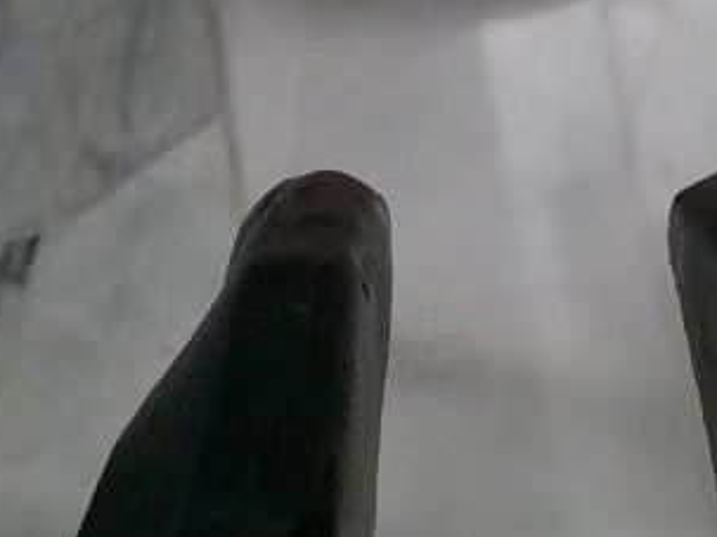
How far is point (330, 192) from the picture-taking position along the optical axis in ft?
0.302

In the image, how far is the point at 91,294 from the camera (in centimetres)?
68.5

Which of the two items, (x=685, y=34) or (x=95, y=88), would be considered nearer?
(x=685, y=34)

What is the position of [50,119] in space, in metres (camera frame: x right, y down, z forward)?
(-0.211, -0.104, 0.680)

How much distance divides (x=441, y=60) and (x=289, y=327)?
563 mm

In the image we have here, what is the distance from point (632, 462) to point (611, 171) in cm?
18.5

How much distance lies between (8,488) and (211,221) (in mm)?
234

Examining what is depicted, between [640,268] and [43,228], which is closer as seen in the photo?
[640,268]

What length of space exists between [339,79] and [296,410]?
582mm

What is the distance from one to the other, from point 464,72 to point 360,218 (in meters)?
0.542

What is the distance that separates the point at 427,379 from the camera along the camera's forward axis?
0.636 m

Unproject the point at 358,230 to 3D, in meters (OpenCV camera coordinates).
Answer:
(0.000, -0.003, 0.084)

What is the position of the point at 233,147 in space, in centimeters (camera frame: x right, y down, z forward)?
(-8.4, -8.2, 65.2)

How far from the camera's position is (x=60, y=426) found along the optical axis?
69.8 centimetres

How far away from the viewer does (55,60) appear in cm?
67.6

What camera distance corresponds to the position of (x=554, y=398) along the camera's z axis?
61.9 centimetres

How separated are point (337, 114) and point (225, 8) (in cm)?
10.6

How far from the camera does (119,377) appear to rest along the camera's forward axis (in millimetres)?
686

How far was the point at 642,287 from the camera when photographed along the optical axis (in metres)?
0.601

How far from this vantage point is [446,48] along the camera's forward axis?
611mm

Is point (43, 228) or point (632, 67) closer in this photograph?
point (632, 67)
